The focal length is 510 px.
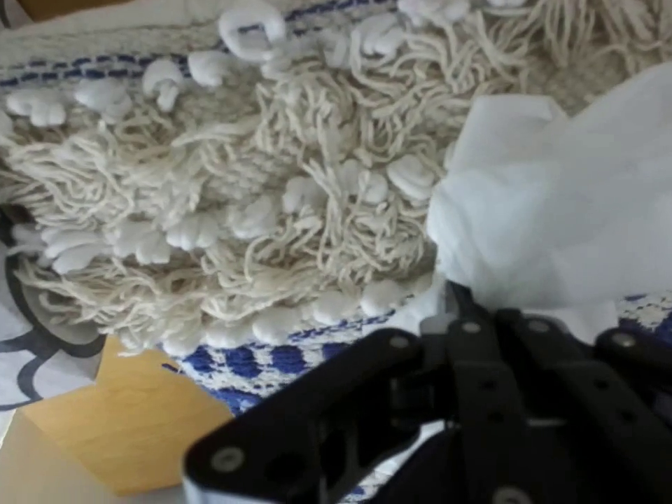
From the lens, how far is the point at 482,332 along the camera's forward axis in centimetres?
12.4

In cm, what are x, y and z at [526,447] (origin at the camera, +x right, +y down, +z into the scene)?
(2.9, 3.0, 7.7)

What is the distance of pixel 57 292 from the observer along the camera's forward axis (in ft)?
0.589

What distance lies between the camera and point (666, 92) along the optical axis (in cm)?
15.2

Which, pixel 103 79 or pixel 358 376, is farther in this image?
pixel 103 79

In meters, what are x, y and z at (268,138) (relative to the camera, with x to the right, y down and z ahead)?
(-0.019, -0.033, 0.151)

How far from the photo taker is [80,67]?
15.8cm

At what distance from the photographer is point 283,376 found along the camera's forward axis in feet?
0.731

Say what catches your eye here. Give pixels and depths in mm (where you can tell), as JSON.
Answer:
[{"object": "white towel", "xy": [640, 189]}, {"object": "pillow", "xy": [318, 211], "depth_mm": 164}]

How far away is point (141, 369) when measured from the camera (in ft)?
1.319

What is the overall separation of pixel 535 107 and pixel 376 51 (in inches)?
2.00

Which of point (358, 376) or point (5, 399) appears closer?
point (358, 376)

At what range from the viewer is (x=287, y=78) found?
148 millimetres

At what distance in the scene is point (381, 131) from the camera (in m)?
0.163

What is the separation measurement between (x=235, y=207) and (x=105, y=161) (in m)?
0.039

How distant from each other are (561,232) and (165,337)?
0.460 feet

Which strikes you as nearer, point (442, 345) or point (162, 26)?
point (442, 345)

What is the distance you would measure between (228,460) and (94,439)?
43.0cm
